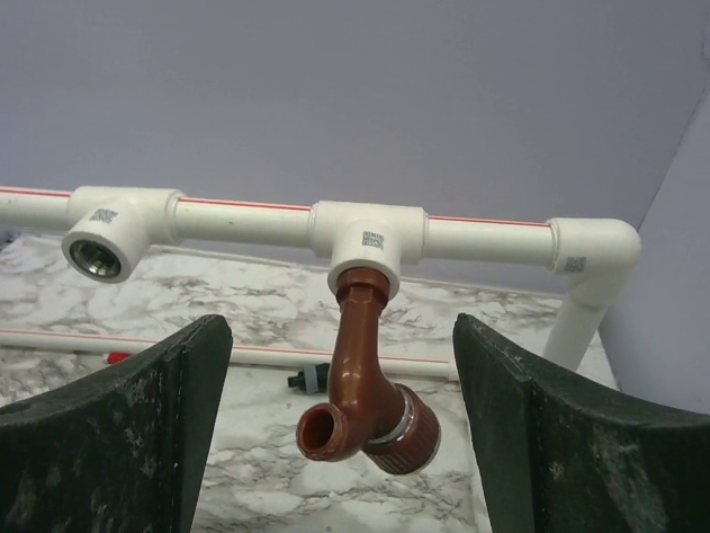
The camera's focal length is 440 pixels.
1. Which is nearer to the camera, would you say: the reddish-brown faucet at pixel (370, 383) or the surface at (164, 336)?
The nearer one is the reddish-brown faucet at pixel (370, 383).
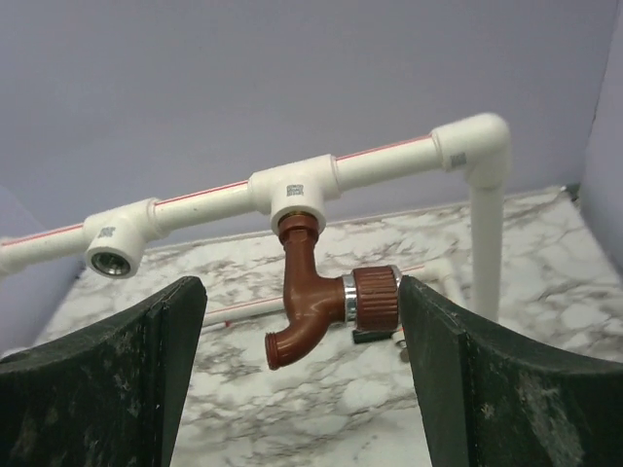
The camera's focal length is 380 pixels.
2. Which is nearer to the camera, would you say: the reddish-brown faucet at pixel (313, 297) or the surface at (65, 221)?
The nearer one is the reddish-brown faucet at pixel (313, 297).
